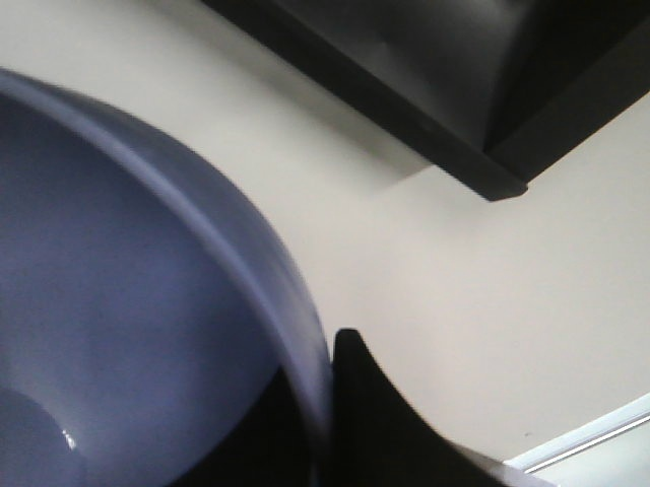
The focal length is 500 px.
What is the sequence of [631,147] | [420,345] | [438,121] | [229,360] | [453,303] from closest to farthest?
1. [229,360]
2. [438,121]
3. [631,147]
4. [453,303]
5. [420,345]

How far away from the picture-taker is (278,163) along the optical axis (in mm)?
373

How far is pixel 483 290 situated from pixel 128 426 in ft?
1.291

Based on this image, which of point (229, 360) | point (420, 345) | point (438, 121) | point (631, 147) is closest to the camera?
point (229, 360)

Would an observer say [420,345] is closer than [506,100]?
No

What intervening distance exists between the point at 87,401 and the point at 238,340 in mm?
57

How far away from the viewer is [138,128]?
10.1cm

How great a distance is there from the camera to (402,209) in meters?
0.410

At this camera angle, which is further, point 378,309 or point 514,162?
point 378,309

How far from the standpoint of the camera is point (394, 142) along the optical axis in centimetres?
36.7

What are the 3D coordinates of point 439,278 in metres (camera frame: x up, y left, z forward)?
(-0.043, -0.104, 0.471)

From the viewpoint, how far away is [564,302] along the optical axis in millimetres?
506

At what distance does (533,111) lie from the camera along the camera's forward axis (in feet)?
0.909

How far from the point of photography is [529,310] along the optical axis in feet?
1.676

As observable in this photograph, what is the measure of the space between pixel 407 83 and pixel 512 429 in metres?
0.557

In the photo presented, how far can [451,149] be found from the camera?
0.971 feet

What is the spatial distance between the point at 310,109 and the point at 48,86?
10.34 inches

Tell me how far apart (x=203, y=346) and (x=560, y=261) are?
0.403m

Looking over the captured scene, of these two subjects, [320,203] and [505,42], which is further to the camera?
[320,203]

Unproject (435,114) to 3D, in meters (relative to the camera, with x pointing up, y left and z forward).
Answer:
(0.072, -0.065, 0.304)

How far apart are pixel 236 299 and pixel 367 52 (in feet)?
0.617

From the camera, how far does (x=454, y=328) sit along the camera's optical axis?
1.716ft

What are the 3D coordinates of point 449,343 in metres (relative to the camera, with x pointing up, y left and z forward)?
(-0.120, -0.131, 0.541)
